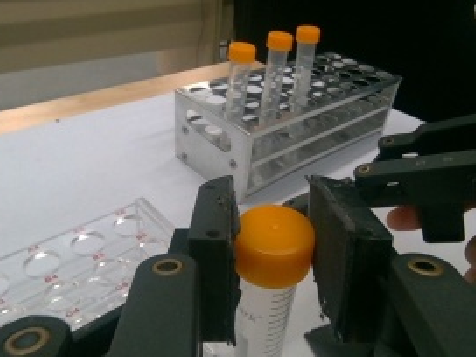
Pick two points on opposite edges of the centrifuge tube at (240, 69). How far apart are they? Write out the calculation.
Actual span ≈ 5.9 cm
Endpoints: (236, 118), (243, 43)
Apparent span = √((243 - 236)² + (118 - 43)²) = 75 px
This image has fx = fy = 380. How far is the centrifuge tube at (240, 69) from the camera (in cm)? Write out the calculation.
Depth = focal length · actual span / apparent span = 380 · 5.9 / 75 = 29.9 cm
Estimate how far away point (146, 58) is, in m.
2.503
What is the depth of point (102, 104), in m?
0.522
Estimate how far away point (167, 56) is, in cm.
215.4
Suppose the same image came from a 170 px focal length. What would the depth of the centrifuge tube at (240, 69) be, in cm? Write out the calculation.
Depth = focal length · actual span / apparent span = 170 · 5.9 / 75 = 13.4 cm
